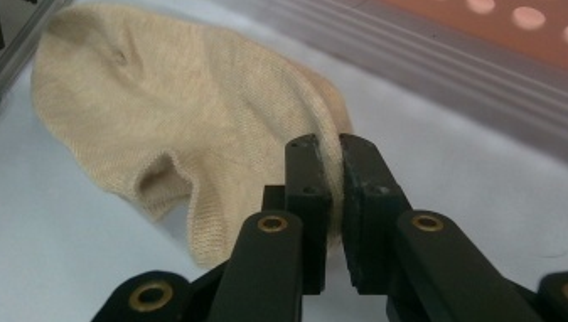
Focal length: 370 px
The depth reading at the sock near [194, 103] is 6 inches.
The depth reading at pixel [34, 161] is 7 inches.
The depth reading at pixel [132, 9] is 7 inches.
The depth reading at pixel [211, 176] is 5 inches.
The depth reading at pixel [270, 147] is 5 inches.
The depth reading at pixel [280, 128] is 4 inches.
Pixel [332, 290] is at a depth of 5 inches.
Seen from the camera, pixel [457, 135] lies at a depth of 5 inches.
